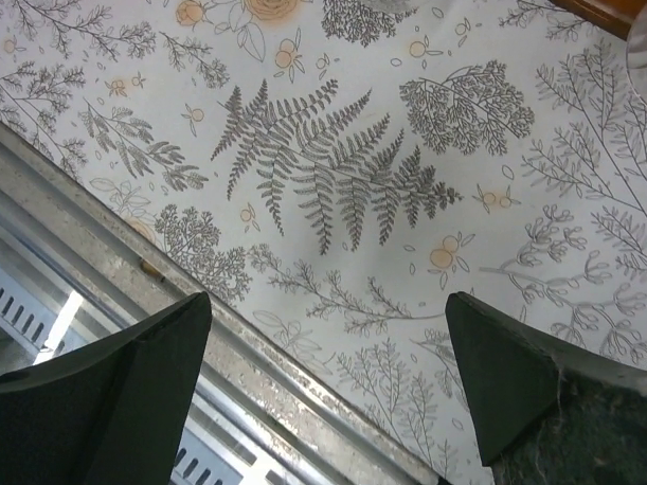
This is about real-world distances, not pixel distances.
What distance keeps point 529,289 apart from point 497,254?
0.027 m

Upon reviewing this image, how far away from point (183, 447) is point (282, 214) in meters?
0.180

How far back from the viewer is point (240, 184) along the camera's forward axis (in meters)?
0.268

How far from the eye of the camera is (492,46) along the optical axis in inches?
9.02

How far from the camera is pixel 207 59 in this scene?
268 millimetres

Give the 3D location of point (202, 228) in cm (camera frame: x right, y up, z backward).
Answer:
(-8.0, 0.9, -27.6)

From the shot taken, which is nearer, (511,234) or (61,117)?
(511,234)

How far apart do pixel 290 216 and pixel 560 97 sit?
167 mm

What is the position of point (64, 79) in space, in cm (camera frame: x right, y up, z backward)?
(-18.3, 11.5, -29.4)

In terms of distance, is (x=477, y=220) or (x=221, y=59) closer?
(x=477, y=220)

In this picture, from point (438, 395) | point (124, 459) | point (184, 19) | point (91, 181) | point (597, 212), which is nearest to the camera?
point (124, 459)

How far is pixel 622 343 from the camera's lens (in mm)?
223

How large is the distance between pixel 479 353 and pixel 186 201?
219 millimetres

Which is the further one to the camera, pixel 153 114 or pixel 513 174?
pixel 153 114

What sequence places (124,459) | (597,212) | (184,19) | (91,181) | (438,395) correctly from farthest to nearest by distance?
(91,181) → (184,19) → (438,395) → (597,212) → (124,459)

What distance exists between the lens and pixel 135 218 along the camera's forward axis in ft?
0.945

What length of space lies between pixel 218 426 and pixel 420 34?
0.281 metres

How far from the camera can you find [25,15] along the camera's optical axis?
0.298 meters

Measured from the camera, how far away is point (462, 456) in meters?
0.247

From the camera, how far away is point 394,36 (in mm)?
241

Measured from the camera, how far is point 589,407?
6.7 cm

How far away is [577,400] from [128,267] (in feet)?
0.938

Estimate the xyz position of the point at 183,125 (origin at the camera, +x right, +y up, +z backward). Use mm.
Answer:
(-92, 77, -275)
